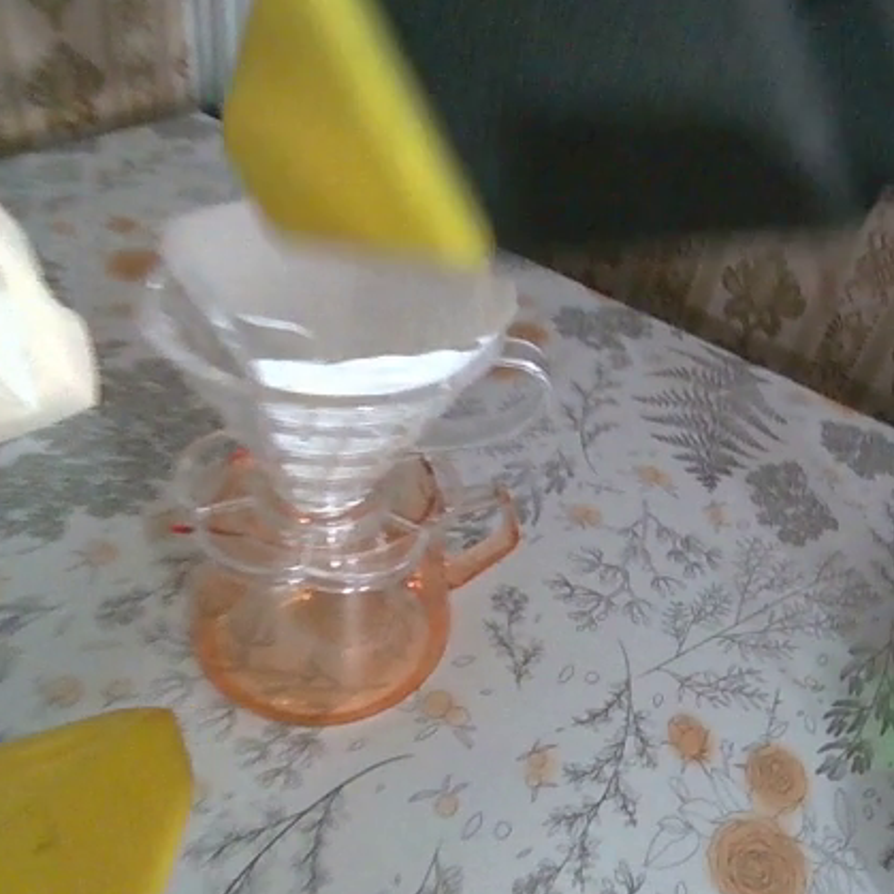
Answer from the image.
With the gripper as reference, the faded orange rose at column 758, row 863 sits to the right.
The faded orange rose at column 758, row 863 lies ahead of the gripper tips, along the gripper axis, by one hundred forty-five millimetres.
